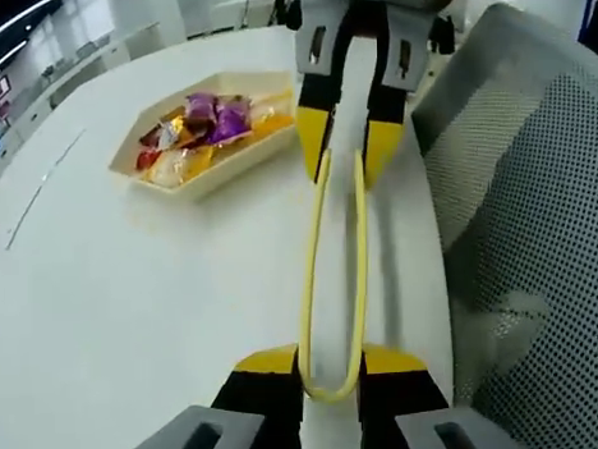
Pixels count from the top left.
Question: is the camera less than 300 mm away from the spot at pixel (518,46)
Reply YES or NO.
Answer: YES.

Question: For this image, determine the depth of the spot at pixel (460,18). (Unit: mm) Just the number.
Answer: 1598

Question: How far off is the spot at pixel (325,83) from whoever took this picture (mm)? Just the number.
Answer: 149

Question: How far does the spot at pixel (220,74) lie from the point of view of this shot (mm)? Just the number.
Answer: 310

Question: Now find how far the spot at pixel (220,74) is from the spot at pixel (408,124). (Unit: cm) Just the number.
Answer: 25

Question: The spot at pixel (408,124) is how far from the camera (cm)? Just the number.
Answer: 25

